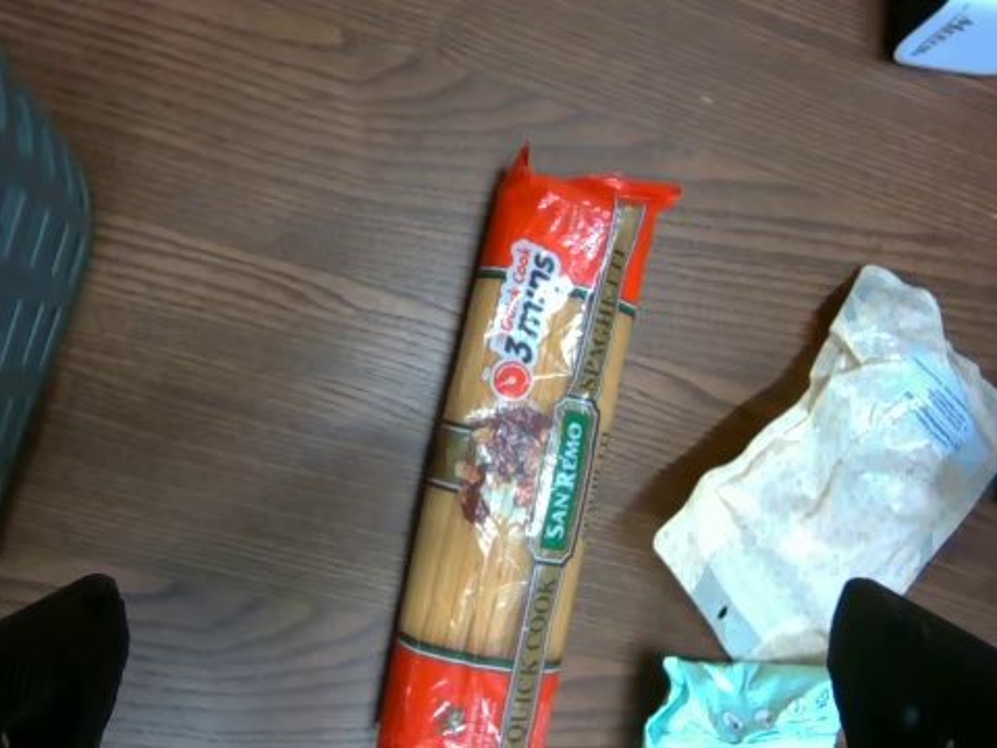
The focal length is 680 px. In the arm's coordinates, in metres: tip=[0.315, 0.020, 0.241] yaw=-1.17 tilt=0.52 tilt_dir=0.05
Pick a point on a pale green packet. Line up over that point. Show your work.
Pale green packet: at (738, 703)
Spot straight below the gripper: (370, 456)
Offset right in the picture ≈ 0.186 m
Offset up in the picture ≈ -0.123 m
Picture right, in the arm's axes = (cos(yaw), sin(yaw)) = (cos(-1.17), sin(-1.17)) = (0.390, -0.921)
Picture up, in the arm's axes = (-sin(yaw), cos(yaw)) = (0.921, 0.390)
Move = offset right * picture right + offset up * picture up = 0.186 * (0.390, -0.921) + (-0.123) * (0.921, 0.390) = (-0.041, -0.219) m
New position = tip + move = (0.315, 0.020) + (-0.041, -0.219) = (0.274, -0.199) m
Distance to move = sqrt((-0.041)^2 + (-0.219)^2) = 0.223 m
Lined up already (within 0.02 m)? 0.223 >= 0.02, so no
